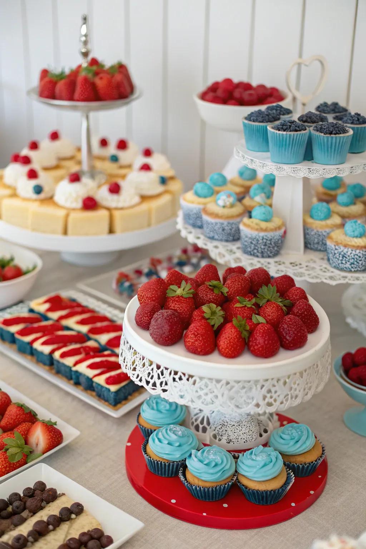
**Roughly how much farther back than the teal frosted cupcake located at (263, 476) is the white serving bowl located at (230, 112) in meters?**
0.40

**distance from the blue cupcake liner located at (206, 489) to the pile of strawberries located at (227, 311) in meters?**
0.22

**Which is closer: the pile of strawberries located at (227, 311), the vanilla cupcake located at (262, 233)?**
pile of strawberries

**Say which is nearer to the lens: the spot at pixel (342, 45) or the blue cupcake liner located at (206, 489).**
blue cupcake liner located at (206, 489)

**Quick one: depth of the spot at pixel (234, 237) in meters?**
1.45

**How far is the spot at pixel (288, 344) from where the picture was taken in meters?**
1.14

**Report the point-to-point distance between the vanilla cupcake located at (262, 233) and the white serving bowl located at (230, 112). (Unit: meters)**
0.30

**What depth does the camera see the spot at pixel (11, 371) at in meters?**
1.50

